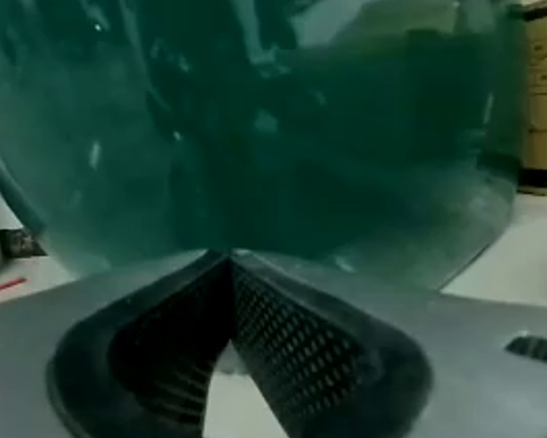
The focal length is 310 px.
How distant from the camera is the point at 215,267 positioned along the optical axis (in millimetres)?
107

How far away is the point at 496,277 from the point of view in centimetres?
53.2

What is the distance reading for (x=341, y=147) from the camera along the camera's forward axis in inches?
9.90

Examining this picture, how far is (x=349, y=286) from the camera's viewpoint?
92 mm

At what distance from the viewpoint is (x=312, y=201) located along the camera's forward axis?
0.26 m

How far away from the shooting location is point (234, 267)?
11.1cm

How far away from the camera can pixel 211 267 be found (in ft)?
0.35

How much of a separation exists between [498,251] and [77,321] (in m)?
0.73

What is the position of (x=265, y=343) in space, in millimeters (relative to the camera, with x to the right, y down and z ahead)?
(-2, 40, 105)

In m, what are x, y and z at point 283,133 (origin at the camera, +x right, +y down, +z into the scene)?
(0.008, -0.061, 0.223)

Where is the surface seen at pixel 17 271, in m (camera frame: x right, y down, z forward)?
(-0.646, 0.189, 0.698)

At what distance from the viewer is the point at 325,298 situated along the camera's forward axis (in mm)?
86

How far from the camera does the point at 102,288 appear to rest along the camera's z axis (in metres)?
0.08
